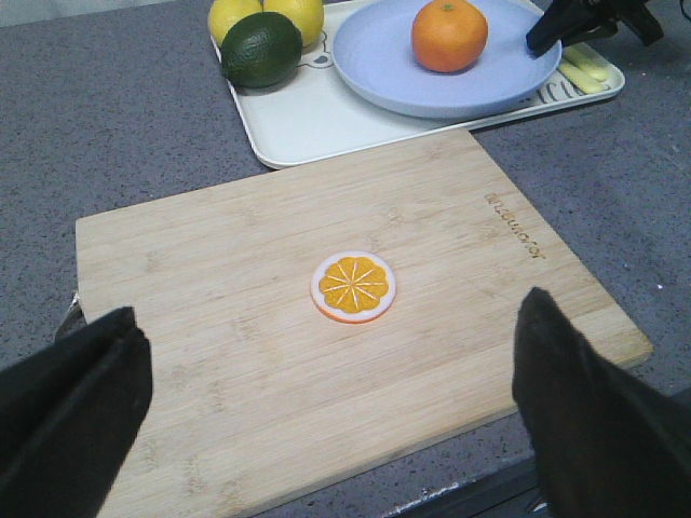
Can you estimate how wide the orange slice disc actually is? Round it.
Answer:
6 cm
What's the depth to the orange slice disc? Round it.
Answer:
35 cm
